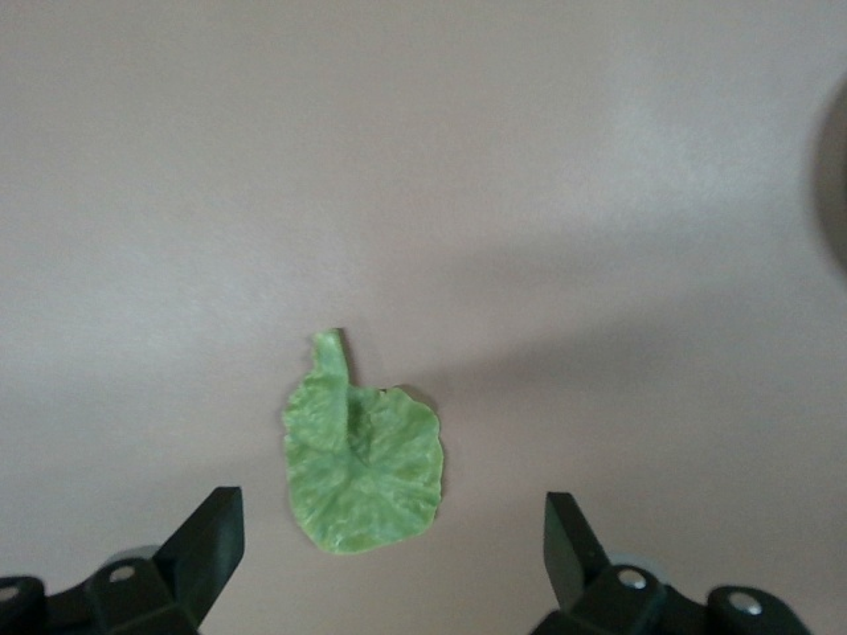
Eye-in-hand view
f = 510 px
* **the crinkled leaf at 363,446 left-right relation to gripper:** Left
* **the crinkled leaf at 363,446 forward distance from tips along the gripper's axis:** 16.4 centimeters
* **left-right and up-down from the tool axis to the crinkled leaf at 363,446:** Left: 3.1 centimeters; down: 3.2 centimeters
